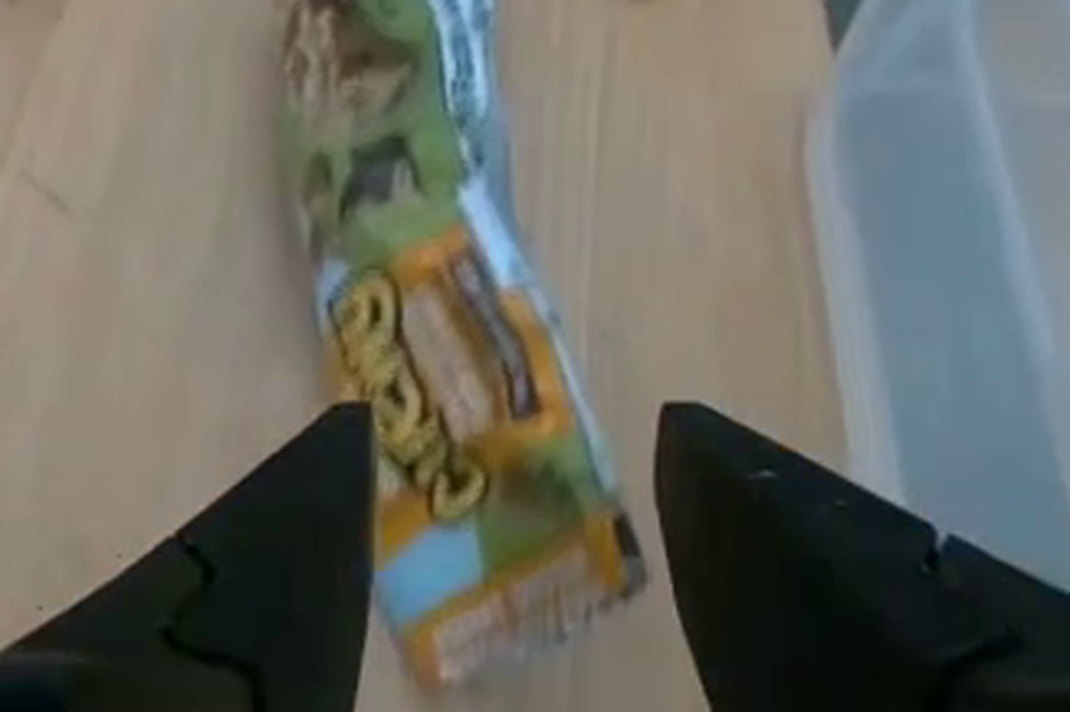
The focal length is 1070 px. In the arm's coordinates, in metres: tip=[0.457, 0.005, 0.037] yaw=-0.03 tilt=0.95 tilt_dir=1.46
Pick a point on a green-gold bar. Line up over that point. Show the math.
Green-gold bar: at (438, 395)
Going straight down, the gripper lands at: (499, 487)
Offset right in the image ≈ -0.006 m
Offset up in the image ≈ 0.013 m
Image right, in the arm's axes = (cos(yaw), sin(yaw)) = (cos(-0.03), sin(-0.03)) = (1.000, -0.030)
Image up, in the arm's axes = (-sin(yaw), cos(yaw)) = (0.030, 1.000)
Move = offset right × image right + offset up × image up = -0.006 × (1.000, -0.030) + 0.013 × (0.030, 1.000) = (-0.006, 0.013) m
Goal = tip + move = (0.457, 0.005) + (-0.006, 0.013) = (0.451, 0.018) m
Length of the move = √((-0.006)² + 0.013²) = 0.014 m
Lined up already (within 0.02 m)? 0.014 < 0.02, so yes
